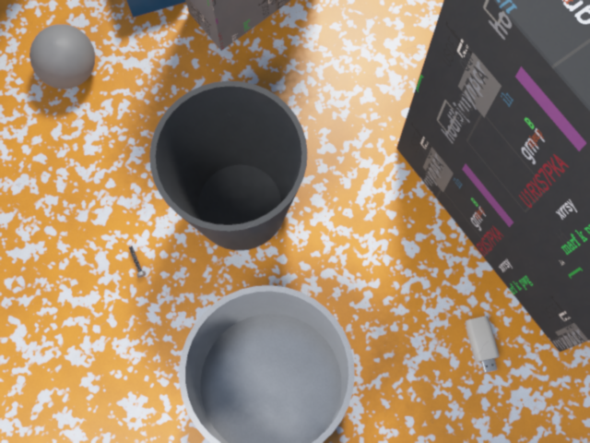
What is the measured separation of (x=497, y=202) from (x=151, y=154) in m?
0.182

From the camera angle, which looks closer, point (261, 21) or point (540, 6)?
point (540, 6)

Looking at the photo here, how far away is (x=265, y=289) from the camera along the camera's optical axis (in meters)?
0.468

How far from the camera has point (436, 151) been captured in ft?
1.672

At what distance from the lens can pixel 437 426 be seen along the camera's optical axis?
528 millimetres

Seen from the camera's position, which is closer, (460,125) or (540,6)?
(540,6)

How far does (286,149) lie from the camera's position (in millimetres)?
505

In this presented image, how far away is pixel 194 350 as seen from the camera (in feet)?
1.580

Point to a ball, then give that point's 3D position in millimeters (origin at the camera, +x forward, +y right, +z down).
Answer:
(62, 56), at (546, -140, -99)

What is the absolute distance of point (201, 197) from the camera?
55.9 cm

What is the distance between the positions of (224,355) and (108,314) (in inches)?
2.96

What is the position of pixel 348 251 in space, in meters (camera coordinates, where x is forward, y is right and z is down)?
(0.554, 0.032, 0.018)

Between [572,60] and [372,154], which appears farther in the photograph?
[372,154]

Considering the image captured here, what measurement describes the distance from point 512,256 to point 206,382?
19.1 centimetres

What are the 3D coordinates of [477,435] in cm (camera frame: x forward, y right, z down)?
(52.7, 10.6, 12.4)

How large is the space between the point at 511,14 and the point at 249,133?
0.210 m

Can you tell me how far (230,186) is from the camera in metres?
0.561

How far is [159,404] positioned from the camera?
531 millimetres
